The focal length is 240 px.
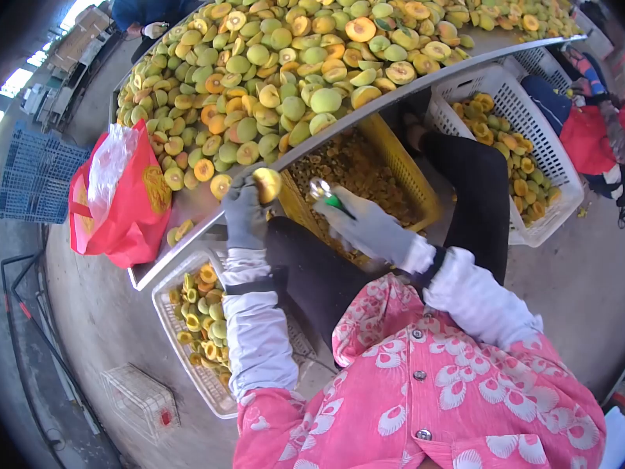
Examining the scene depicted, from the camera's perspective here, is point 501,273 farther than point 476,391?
Yes

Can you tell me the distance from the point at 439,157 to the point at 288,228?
51.1 cm

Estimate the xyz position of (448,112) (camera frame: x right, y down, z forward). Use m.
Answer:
(0.368, -0.342, 0.522)

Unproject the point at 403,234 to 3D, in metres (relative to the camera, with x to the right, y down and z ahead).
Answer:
(0.120, 0.000, 0.303)

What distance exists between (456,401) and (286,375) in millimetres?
244

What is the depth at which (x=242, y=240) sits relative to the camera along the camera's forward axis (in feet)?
1.169

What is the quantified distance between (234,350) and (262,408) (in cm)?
10.3

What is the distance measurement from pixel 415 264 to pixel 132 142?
0.639 metres

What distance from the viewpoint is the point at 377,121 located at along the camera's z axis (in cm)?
58.3

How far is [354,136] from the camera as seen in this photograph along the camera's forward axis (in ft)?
2.902

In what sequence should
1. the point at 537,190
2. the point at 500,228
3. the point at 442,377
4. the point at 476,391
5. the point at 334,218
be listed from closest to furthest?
the point at 476,391 → the point at 442,377 → the point at 334,218 → the point at 500,228 → the point at 537,190

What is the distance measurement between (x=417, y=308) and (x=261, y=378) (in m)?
0.281

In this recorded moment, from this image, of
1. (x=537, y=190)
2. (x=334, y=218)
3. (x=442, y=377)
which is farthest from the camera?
(x=537, y=190)

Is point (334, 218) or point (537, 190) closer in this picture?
point (334, 218)

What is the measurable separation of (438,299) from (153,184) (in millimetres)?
608

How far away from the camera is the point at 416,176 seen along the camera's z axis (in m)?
0.561

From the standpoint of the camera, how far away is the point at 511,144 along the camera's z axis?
0.524 meters

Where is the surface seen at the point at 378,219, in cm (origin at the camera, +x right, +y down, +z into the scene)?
(8.9, -2.1, 31.5)

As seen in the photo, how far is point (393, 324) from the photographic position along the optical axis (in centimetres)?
39.2

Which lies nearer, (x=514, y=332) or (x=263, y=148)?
(x=514, y=332)

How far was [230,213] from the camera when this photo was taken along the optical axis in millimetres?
365

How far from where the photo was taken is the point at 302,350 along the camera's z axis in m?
0.801

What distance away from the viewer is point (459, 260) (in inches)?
10.60
